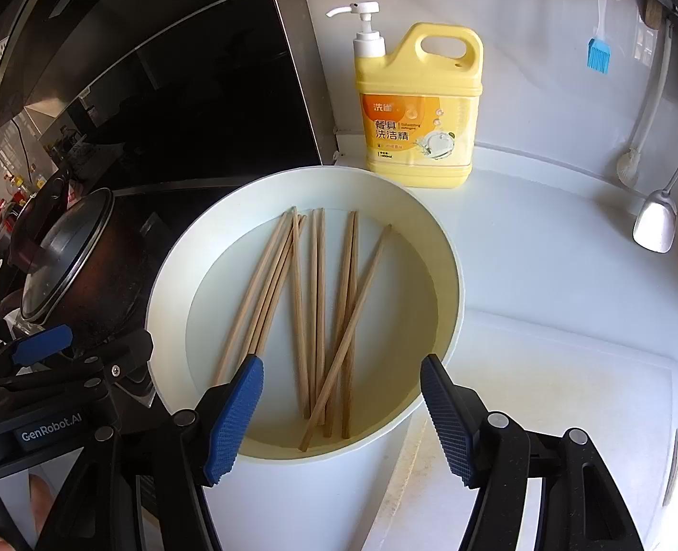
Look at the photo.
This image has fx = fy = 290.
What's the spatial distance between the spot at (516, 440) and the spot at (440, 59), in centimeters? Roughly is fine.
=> I'd say 32 cm.
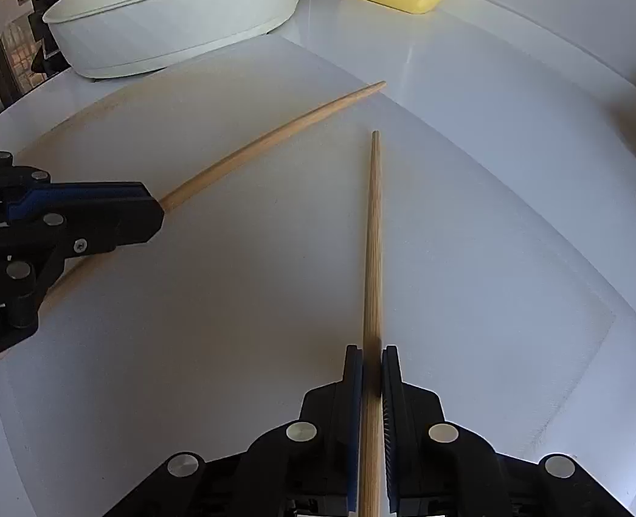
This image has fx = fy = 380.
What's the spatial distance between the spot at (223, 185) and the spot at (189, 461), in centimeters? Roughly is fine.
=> I'd say 14 cm.
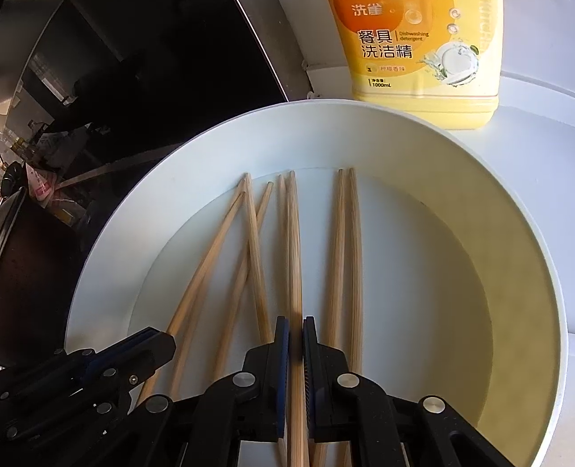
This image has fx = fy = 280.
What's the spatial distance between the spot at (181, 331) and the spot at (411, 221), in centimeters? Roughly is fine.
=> I'd say 17 cm.
